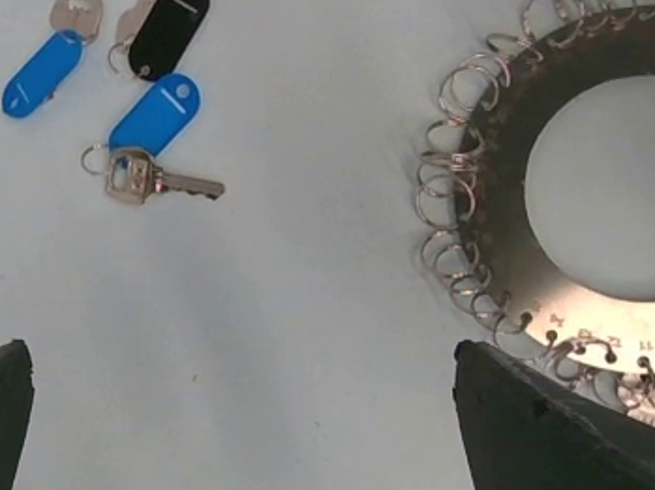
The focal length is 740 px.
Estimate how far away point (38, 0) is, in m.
0.331
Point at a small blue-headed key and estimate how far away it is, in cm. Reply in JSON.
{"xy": [77, 12], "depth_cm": 32.6}
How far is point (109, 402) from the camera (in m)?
0.323
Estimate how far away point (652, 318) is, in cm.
27.4
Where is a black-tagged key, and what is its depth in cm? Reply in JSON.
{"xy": [160, 44], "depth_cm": 31.5}
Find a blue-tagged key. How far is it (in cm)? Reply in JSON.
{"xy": [169, 106], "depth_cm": 31.4}
